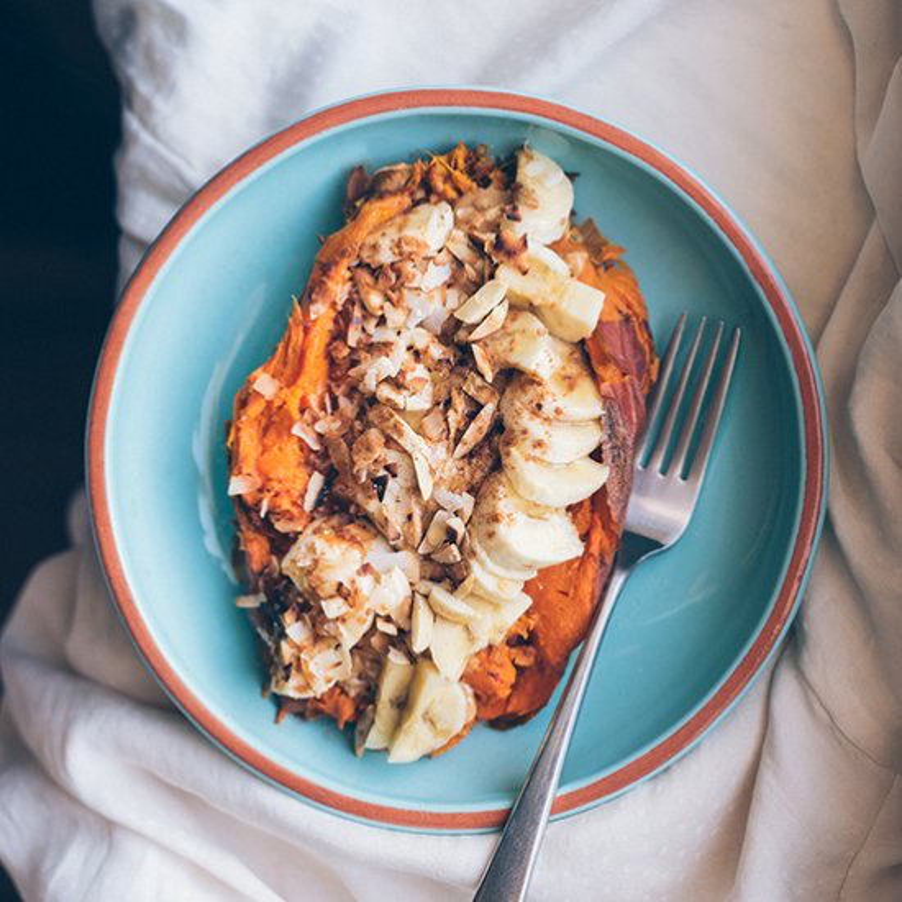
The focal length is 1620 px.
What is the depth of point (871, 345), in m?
0.46
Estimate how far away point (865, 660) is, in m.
0.47
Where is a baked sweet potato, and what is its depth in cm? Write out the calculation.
Location: (430, 440)
Edges: (361, 745), (484, 150)
Apparent span = sqrt((484 - 361)**2 + (745 - 150)**2) = 608 px
True span ~ 17.3 cm
Depth = focal length * true span / apparent span = 1620 * 17.3 / 608 = 46.1 cm
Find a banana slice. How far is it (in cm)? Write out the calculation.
Location: (522, 528)
Edges: (476, 504), (578, 556)
Apparent span = sqrt((578 - 476)**2 + (556 - 504)**2) = 114 px
True span ~ 3.2 cm
Depth = focal length * true span / apparent span = 1620 * 3.2 / 114 = 45.5 cm
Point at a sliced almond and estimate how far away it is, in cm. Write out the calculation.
Location: (407, 445)
Edges: (381, 405), (432, 492)
Apparent span = sqrt((432 - 381)**2 + (492 - 405)**2) = 101 px
True span ~ 2.8 cm
Depth = focal length * true span / apparent span = 1620 * 2.8 / 101 = 44.9 cm
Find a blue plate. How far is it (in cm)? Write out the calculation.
Location: (240, 327)
Edges: (102, 373), (810, 550)
Apparent span = sqrt((810 - 102)**2 + (550 - 373)**2) = 730 px
True span ~ 21.4 cm
Depth = focal length * true span / apparent span = 1620 * 21.4 / 730 = 47.5 cm
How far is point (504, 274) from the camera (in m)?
0.45
